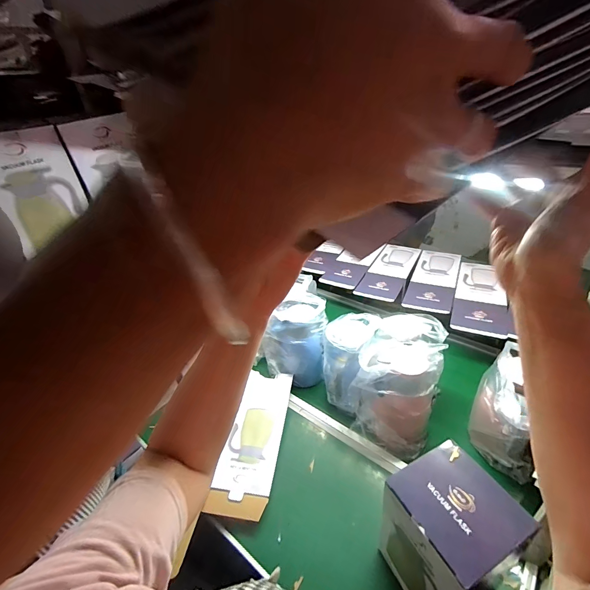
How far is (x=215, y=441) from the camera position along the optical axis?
381 mm

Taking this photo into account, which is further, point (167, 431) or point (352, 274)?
point (352, 274)

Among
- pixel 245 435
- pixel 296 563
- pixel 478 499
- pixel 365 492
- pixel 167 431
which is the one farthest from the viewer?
pixel 245 435

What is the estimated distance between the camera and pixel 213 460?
381 mm

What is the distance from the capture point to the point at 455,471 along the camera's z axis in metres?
0.52

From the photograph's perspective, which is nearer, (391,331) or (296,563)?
(296,563)

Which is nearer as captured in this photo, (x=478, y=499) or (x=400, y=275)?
(x=478, y=499)

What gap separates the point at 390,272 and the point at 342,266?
207 mm

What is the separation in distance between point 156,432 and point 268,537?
19.15 inches

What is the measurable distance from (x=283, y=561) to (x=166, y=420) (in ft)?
1.67

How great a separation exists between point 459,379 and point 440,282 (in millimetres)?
421

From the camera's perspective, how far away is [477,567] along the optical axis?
16.24 inches

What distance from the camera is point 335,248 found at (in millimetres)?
1468

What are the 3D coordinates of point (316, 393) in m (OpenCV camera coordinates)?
(0.068, 0.309, 1.012)

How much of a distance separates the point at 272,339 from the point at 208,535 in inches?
19.78

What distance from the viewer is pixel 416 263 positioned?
1345mm

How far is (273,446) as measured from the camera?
2.773 ft

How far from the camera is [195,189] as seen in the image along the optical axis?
85 millimetres

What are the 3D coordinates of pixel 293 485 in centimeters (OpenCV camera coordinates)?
(-0.4, 45.6, 77.0)

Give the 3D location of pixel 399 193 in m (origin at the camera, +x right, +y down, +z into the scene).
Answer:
(0.043, -0.042, 0.134)

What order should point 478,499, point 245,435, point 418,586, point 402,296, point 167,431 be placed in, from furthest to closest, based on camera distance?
point 402,296, point 245,435, point 418,586, point 478,499, point 167,431

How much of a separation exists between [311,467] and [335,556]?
18.2 centimetres

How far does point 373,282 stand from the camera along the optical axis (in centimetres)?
127.8
